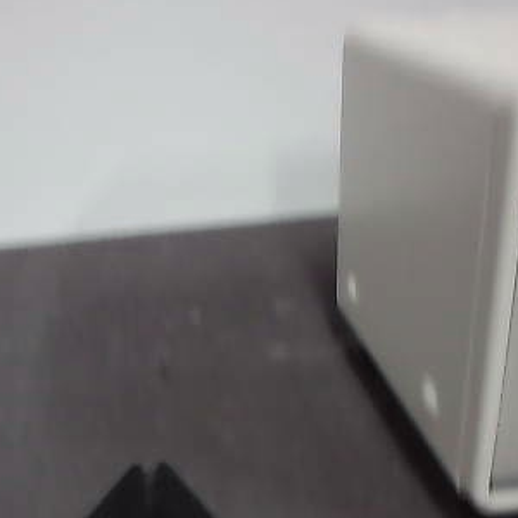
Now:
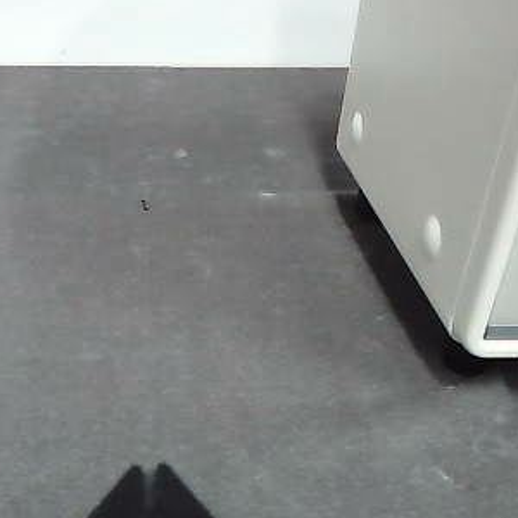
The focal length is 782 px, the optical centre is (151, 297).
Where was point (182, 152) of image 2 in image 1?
[195, 314]
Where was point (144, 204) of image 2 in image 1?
[164, 371]
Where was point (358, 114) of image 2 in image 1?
[351, 278]
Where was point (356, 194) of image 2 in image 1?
[362, 347]
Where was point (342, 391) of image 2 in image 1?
out of view
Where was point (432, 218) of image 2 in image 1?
[427, 380]
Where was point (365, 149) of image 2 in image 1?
[361, 309]
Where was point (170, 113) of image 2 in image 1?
[181, 276]
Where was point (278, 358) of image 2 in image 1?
out of view
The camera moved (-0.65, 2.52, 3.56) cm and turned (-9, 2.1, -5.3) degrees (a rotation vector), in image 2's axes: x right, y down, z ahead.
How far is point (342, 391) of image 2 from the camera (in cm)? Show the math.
Match in image 1: out of view, so can't triangulate
Depth: about 33.1 cm
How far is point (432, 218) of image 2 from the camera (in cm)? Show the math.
Match in image 1: (427, 380)
Lens distortion: small
Corrected for the turn = (427, 380) rotated by (9, -2.1, 5.3) degrees = (390, 280)
Shift in y = 280 - 218 = 62 px
Pixels from centre = 280 - 297 = -17 px
Depth = (focal length * move down - pixels from centre * move ahead) / shift = (782 * 2.52 - (-17) * 3.56) / 62 = (1970.64 - (-60.52)) / 62 = 2031.16 / 62 = 32.8 cm
